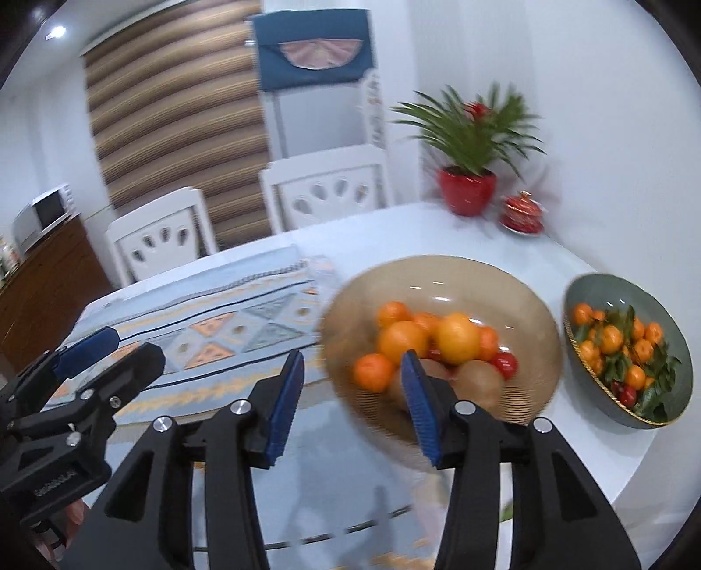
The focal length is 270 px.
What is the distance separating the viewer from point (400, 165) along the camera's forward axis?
2.594 ft

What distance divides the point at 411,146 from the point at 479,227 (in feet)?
1.023

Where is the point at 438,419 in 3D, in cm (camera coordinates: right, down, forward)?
(2.8, 4.1, 7.5)

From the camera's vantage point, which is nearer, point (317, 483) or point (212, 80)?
point (317, 483)

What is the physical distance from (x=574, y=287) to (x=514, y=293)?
106 millimetres

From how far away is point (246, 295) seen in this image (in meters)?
0.436

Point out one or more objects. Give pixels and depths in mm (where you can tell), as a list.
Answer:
- red potted plant (468, 184): 561 mm
- tan glass bowl (517, 289)
- green bowl (614, 285)
- small red fruit (504, 364): 255 mm
- red lidded cup (522, 215): 495 mm

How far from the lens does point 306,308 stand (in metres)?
0.396

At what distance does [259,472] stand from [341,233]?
1.702 ft

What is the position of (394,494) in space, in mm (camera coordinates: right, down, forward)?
(39, 181, 187)

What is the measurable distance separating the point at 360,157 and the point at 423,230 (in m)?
0.307

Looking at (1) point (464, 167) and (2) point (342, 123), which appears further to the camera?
(2) point (342, 123)

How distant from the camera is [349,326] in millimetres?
327

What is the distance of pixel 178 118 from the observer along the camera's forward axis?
122.2cm

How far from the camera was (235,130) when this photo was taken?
1425 millimetres

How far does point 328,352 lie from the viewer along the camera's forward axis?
0.912ft

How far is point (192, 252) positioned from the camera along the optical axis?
28.48 inches

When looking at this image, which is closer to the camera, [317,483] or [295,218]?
[317,483]
